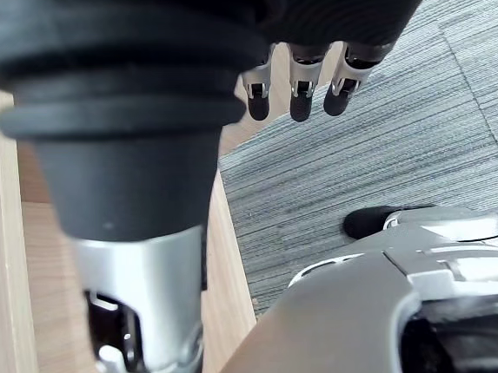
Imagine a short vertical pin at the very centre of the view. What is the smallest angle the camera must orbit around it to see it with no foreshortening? 65°
